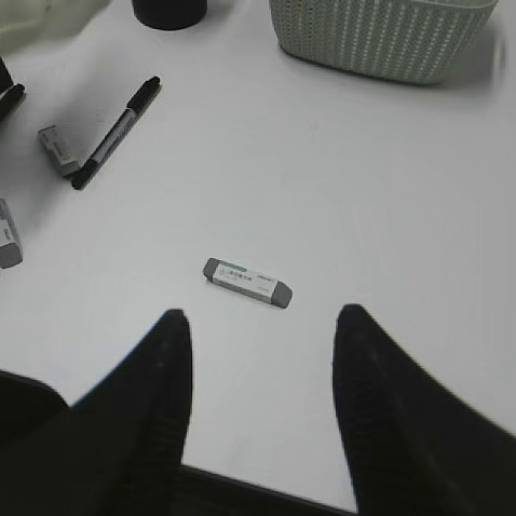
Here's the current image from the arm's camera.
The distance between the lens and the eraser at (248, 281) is 358 millimeters.
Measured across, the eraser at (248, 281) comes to 18 millimeters.
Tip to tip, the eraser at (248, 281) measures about 64 millimeters.
